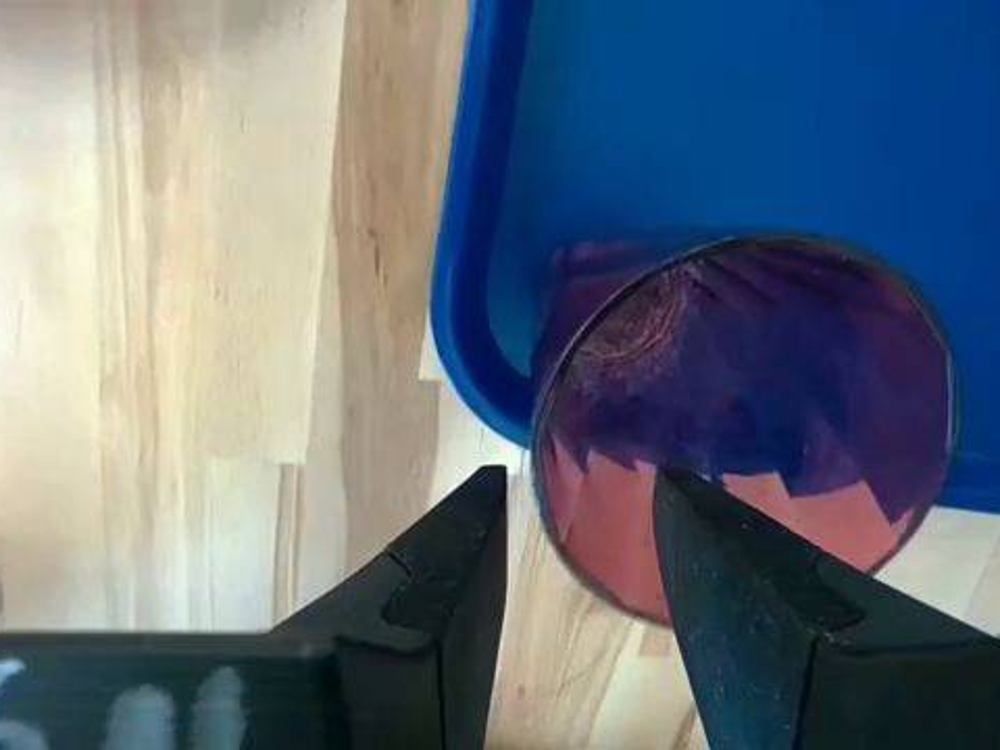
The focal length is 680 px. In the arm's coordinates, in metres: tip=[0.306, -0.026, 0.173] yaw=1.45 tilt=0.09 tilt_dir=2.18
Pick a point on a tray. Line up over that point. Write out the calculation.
Tray: at (955, 134)
Spot straight below the gripper: (523, 300)
Gap right in the image ≈ 0.186 m
Gap up in the image ≈ 0.068 m
Image right, in the arm's axes = (cos(yaw), sin(yaw)) = (cos(1.45), sin(1.45)) = (0.121, 0.993)
Image up, in the arm's axes = (-sin(yaw), cos(yaw)) = (-0.993, 0.121)
Move = gap right * image right + gap up * image up = 0.186 * (0.121, 0.993) + 0.068 * (-0.993, 0.121) = (-0.045, 0.193) m
New position = tip + move = (0.306, -0.026) + (-0.045, 0.193) = (0.261, 0.167) m
Distance to move = sqrt((-0.045)^2 + 0.193^2) = 0.198 m
Lined up already (within 0.02 m)? 0.198 >= 0.02, so no
